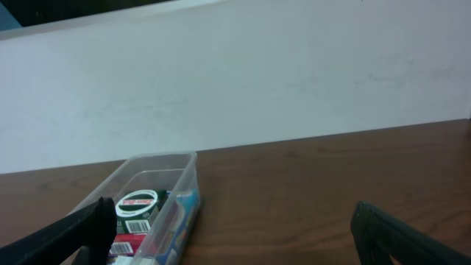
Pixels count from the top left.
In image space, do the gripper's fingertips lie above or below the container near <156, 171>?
below

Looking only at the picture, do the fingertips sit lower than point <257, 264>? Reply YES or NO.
NO

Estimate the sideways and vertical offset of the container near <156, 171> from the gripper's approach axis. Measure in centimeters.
14.3cm left, then 17.7cm down

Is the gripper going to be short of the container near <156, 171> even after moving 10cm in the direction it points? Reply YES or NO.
YES

